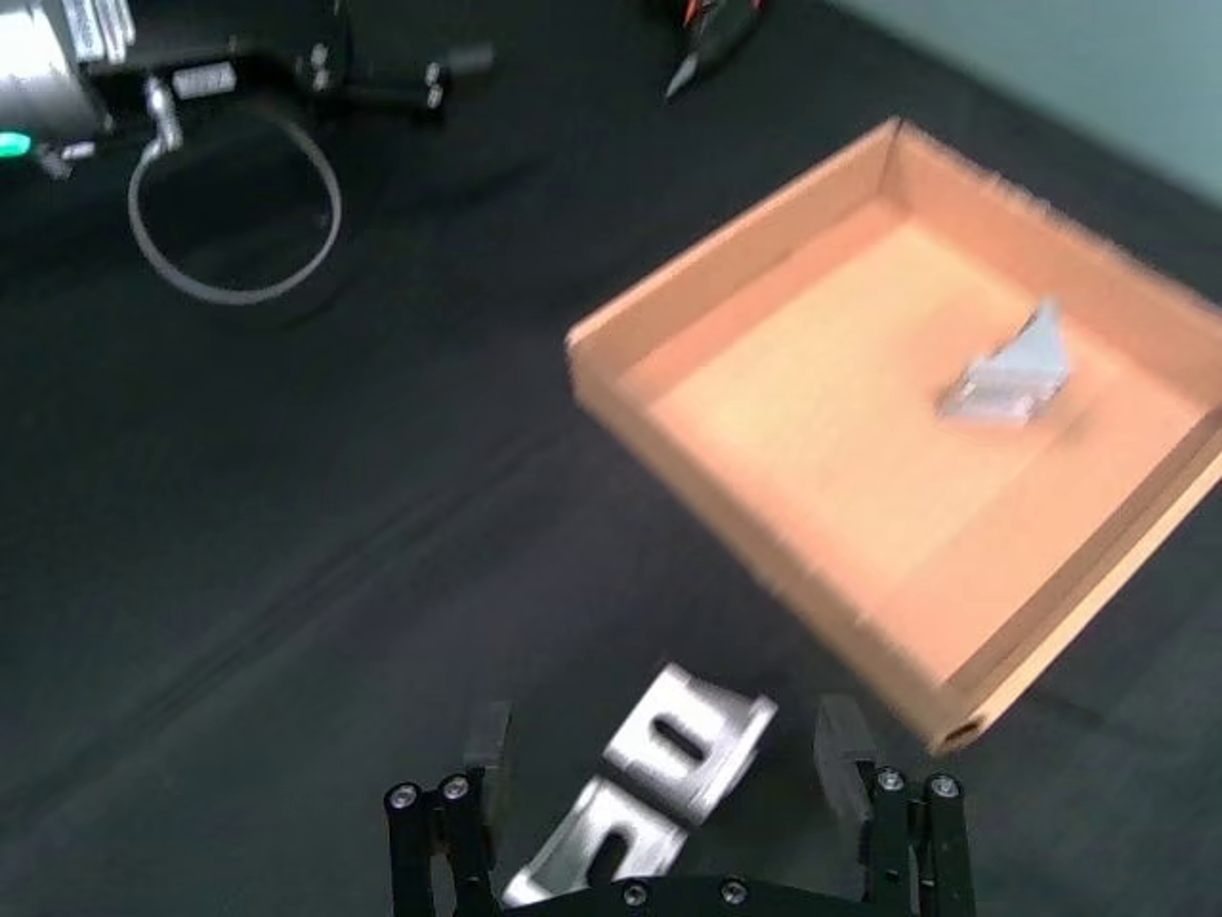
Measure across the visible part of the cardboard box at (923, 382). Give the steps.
Actual size ≈ 20.2 cm
Edge pixels: (750, 210), (1123, 580)
Size in the image = √((1123 - 750)² + (580 - 210)²) = 525 px
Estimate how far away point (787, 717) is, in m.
0.259
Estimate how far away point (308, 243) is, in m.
0.383
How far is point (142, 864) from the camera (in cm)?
24.2
